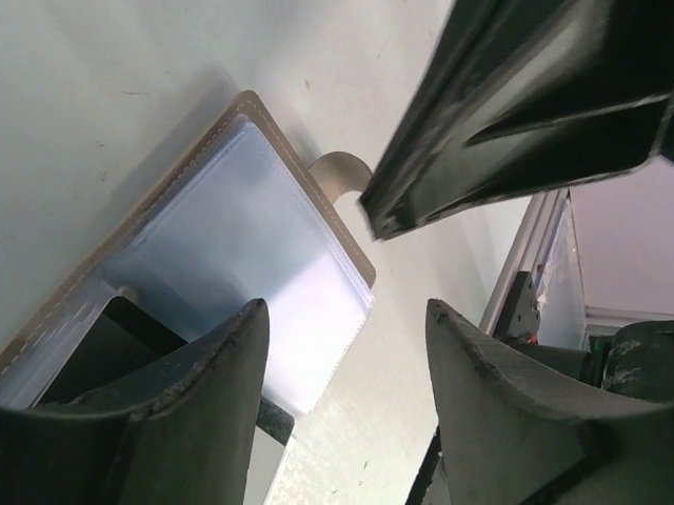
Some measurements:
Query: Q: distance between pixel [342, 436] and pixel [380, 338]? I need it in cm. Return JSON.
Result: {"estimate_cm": 5.2}
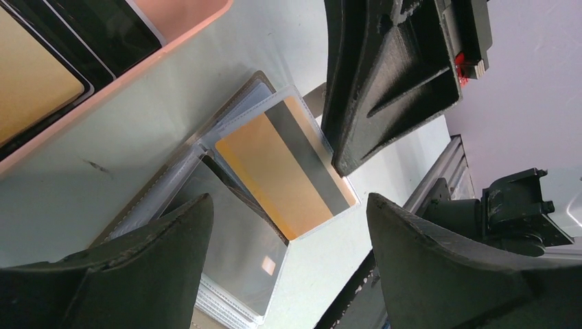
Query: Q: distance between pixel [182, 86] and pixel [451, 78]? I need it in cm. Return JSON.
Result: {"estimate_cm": 15.3}
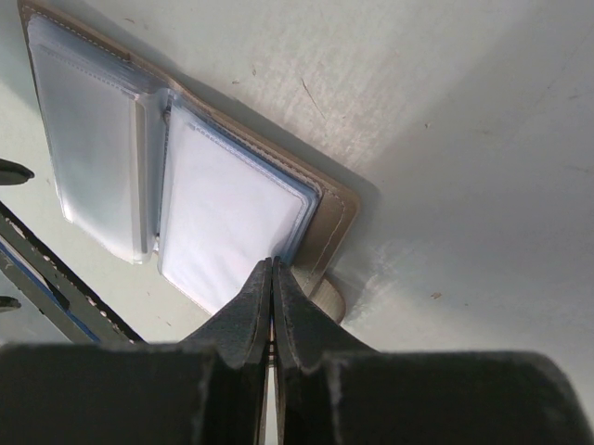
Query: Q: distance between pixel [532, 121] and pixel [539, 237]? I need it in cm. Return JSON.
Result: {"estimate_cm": 3.1}
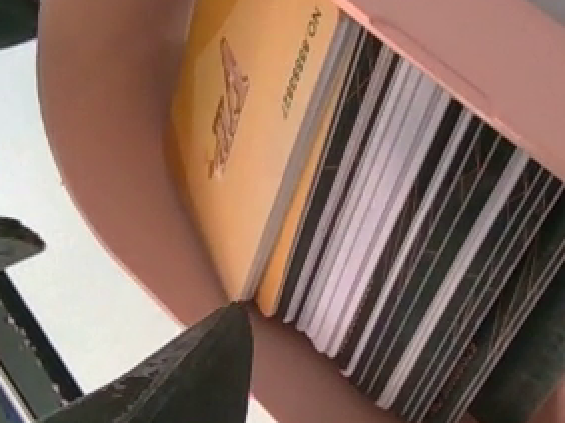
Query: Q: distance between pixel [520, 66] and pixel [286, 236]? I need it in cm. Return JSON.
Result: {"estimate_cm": 6.9}
